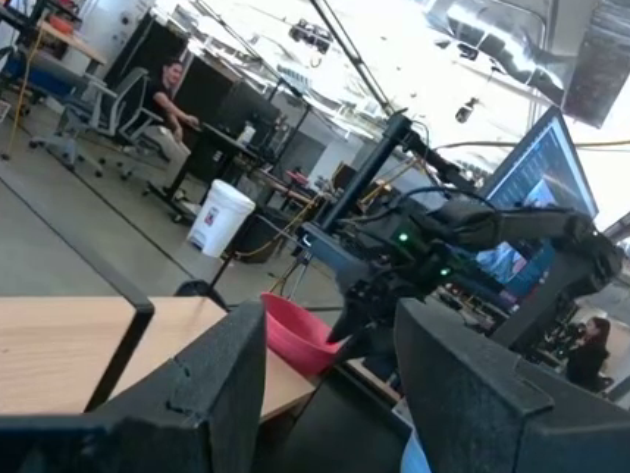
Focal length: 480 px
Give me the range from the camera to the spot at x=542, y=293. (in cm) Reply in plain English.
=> In this image, the depth of the spot at x=542, y=293 is roughly 74.9cm.
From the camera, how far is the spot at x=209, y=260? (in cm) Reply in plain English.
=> Seen from the camera, the spot at x=209, y=260 lies at a depth of 361.1cm.
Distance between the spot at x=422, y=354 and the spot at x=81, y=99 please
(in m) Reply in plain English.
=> Straight-line distance, the spot at x=422, y=354 to the spot at x=81, y=99: 4.131m.
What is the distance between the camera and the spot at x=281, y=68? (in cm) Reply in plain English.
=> Looking through the camera, the spot at x=281, y=68 is about 467.1cm away.
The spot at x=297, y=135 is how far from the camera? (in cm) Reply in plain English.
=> In this image, the depth of the spot at x=297, y=135 is roughly 458.1cm.
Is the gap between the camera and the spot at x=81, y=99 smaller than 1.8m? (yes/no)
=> No
